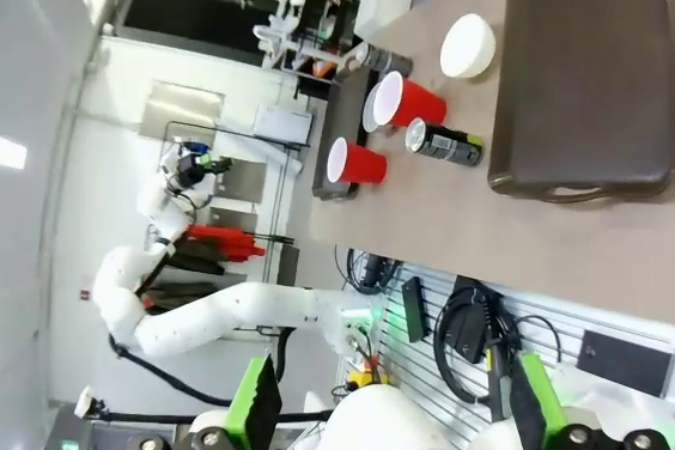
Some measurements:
**The dark can at column 437, row 141 width? Round it. Tell me briefly.**
roughly 0.05 metres

**Looking at this photo, what's the depth of the dark can at column 437, row 141? Round it. Tell me briefly.**
Somewhere near 0.62 metres.

**Find the distance between the white bowl at column 469, row 44 and the camera. Round it. Answer in a sentence.**
Its depth is about 0.64 metres.

